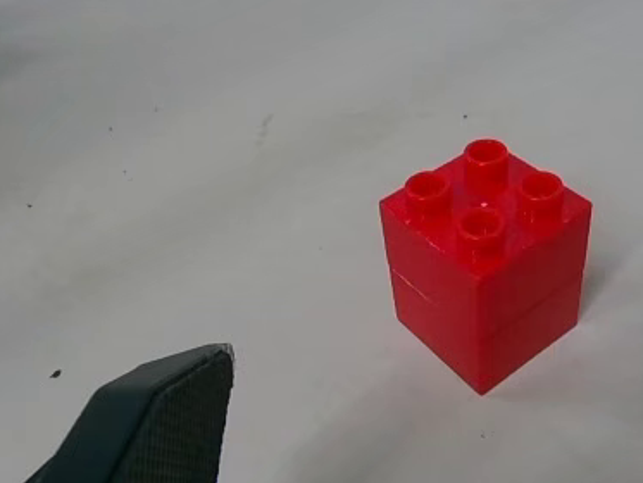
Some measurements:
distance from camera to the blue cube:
Not in this picture
